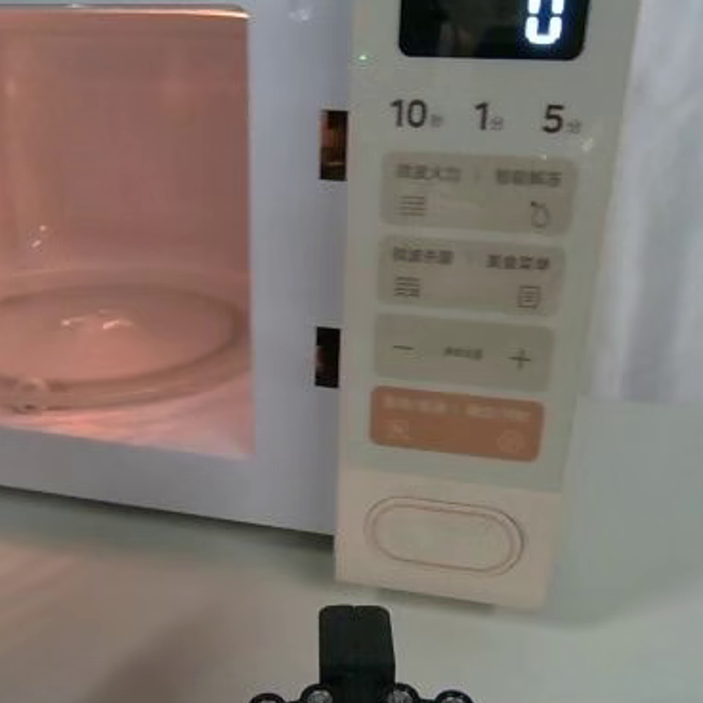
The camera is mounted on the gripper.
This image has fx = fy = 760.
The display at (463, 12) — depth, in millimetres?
212 millimetres

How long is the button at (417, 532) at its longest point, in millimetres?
58 millimetres

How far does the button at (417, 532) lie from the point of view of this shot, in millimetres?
280 millimetres

